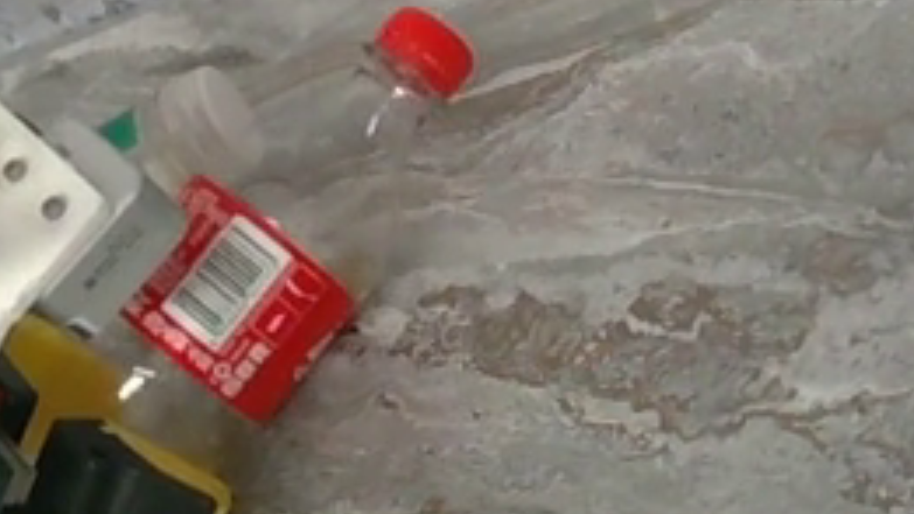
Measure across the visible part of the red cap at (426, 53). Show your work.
True size ≈ 3.2 cm
Opposite edges: (389, 16), (461, 88)
Size in pixels = √((461 − 389)² + (88 − 16)²) = 102 px
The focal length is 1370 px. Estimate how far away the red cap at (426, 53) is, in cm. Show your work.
Depth = focal length × true size / size in pixels = 1370 × 3.2 / 102 = 43.0 cm
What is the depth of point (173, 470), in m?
0.355
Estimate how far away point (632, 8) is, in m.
0.440
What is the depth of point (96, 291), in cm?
33.6
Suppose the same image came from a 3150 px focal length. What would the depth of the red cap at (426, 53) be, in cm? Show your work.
Depth = focal length × true size / size in pixels = 3150 × 3.2 / 102 = 98.8 cm
